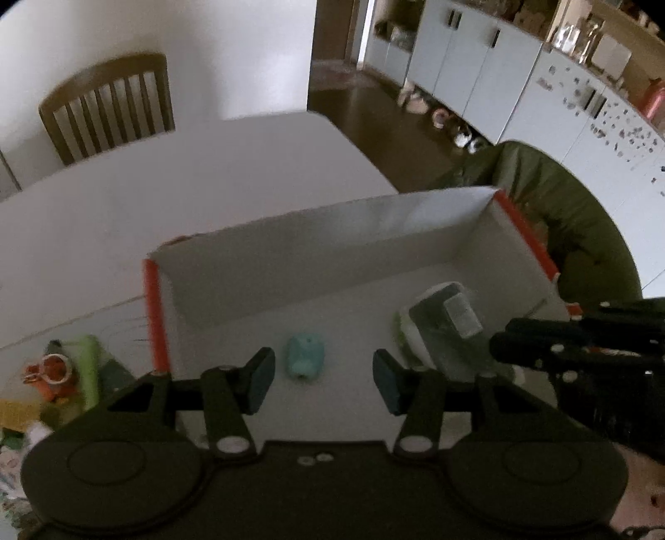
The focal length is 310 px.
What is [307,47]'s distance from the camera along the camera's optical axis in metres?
0.942

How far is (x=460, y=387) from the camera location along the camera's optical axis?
8.9 cm

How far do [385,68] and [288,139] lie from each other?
247.9cm

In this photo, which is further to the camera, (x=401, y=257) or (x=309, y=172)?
(x=309, y=172)

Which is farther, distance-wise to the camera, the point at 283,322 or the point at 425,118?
the point at 425,118

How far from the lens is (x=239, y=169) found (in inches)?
14.12

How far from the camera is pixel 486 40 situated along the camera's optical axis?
125.3cm

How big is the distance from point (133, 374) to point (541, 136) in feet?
6.288

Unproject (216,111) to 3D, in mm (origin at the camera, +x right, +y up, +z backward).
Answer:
(-437, 674, -1031)

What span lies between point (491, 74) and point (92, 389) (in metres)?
2.135

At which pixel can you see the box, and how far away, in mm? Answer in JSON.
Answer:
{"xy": [332, 232], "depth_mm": 225}

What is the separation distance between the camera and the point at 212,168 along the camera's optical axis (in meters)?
0.356

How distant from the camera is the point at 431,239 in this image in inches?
10.76

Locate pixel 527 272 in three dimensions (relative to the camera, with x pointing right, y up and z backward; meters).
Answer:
(0.178, 0.009, -0.235)

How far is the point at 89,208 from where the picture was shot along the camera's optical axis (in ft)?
0.996

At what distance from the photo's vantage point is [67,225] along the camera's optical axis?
0.287 meters

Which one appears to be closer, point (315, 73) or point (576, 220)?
point (576, 220)

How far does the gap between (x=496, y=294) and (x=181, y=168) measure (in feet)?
1.302
